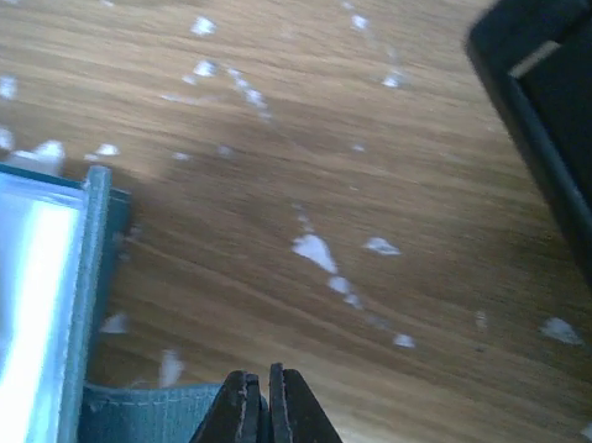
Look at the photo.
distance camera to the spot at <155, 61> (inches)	6
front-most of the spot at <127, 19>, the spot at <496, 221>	spot at <496, 221>
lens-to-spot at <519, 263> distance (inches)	5
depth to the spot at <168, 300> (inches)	6
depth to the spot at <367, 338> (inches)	5
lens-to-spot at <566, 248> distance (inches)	5
